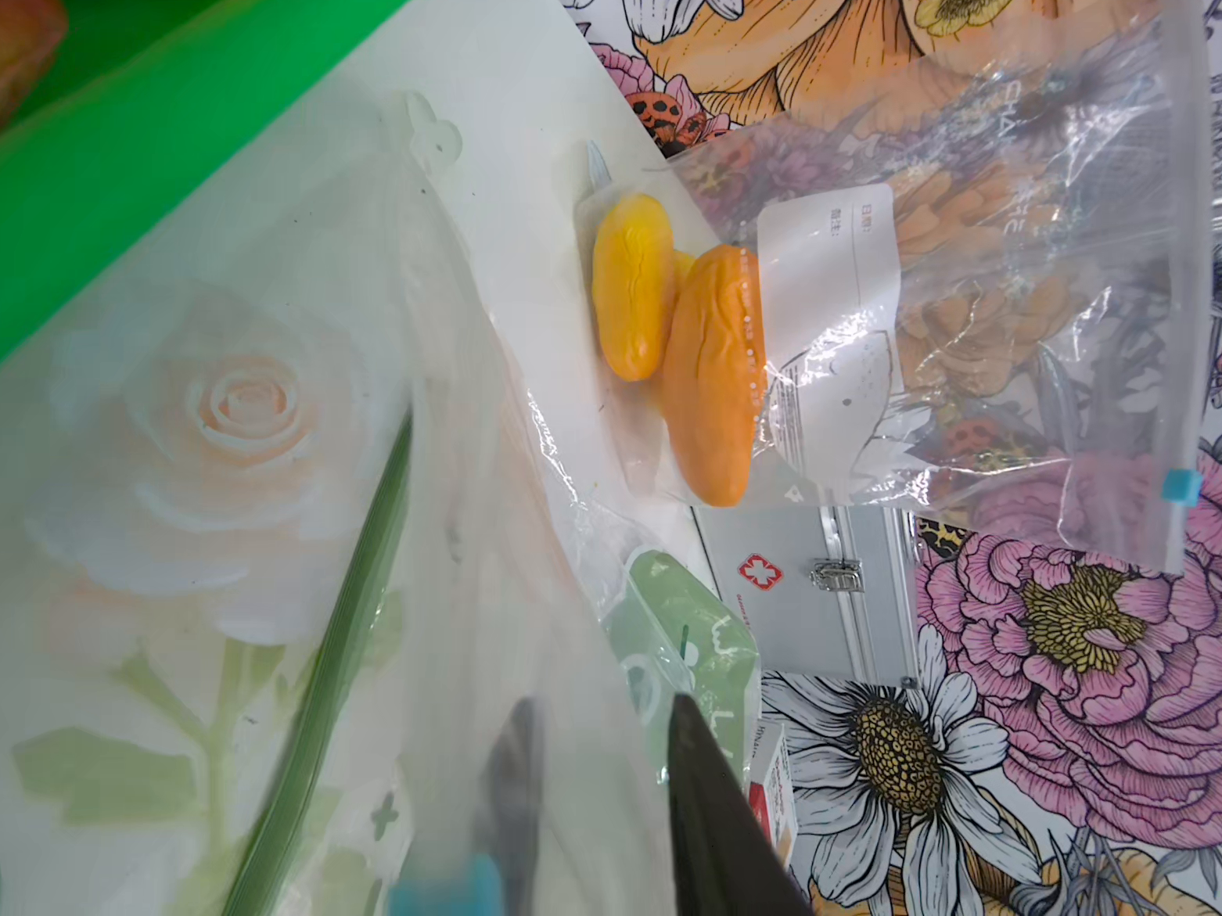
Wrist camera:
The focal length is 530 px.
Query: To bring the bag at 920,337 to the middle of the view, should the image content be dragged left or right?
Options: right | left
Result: left
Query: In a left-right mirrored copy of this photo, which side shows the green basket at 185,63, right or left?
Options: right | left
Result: right
